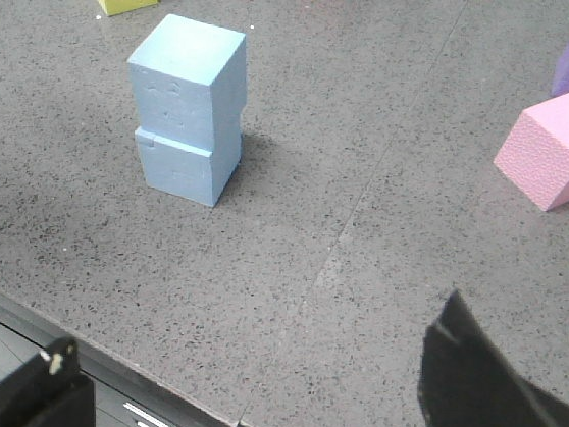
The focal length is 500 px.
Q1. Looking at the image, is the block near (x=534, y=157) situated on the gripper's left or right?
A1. right

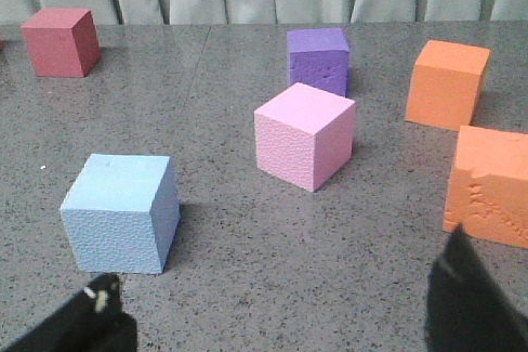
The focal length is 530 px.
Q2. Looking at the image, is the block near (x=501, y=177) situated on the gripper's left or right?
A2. right

